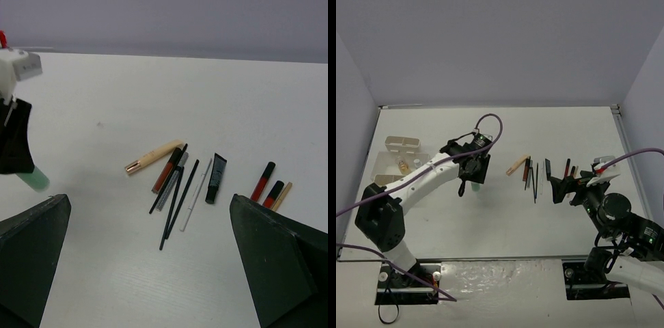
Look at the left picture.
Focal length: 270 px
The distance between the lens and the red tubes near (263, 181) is 46.8cm.
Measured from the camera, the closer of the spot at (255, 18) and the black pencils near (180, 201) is the black pencils near (180, 201).
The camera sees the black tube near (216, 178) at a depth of 47.4cm.
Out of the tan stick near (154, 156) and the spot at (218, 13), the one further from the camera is the spot at (218, 13).
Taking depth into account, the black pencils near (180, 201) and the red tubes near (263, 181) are 14.5cm apart.
